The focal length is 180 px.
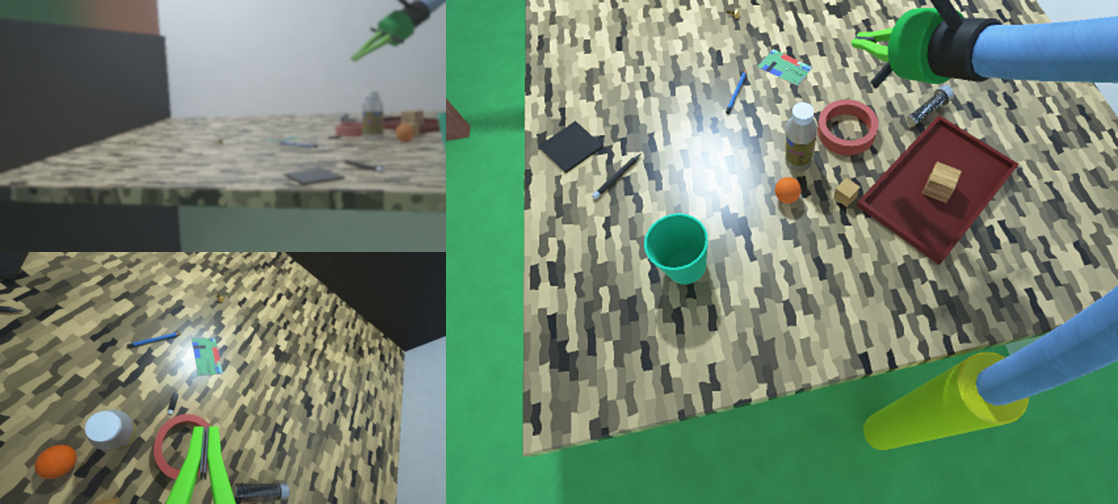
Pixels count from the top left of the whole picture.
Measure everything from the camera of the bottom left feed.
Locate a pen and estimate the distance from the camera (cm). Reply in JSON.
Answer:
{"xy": [153, 339], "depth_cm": 34.8}

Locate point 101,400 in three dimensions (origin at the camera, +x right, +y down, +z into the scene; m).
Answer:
(-0.195, 0.036, 0.291)

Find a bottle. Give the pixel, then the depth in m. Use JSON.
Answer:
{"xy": [110, 429], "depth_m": 0.185}

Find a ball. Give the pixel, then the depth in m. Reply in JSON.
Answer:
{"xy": [55, 462], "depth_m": 0.219}

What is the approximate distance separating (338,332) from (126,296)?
1.938 ft

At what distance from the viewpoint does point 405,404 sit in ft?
1.757

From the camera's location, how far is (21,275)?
1.037ft

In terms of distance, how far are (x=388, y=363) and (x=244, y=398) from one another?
1.829 feet

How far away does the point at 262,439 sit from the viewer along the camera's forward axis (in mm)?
359

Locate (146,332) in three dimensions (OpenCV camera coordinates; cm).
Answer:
(-15.0, -8.9, 35.6)

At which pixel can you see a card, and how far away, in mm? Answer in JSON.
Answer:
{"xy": [206, 356], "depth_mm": 381}

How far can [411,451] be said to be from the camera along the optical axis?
0.452 metres

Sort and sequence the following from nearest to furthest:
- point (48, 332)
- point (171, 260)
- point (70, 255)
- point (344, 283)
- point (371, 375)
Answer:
1. point (48, 332)
2. point (70, 255)
3. point (171, 260)
4. point (371, 375)
5. point (344, 283)

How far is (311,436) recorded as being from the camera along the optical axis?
399mm

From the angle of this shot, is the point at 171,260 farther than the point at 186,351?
Yes

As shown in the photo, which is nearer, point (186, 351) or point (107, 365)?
point (107, 365)

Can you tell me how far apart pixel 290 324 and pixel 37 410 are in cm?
55.5

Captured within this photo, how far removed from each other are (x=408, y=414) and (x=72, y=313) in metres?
0.846

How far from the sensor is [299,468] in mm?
364

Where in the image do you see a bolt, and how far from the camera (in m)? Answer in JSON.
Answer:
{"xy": [262, 490], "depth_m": 0.302}

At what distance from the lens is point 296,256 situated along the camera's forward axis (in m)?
0.617

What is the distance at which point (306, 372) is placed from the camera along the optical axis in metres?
0.462

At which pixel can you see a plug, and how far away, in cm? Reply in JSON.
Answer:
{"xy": [173, 403], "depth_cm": 32.1}
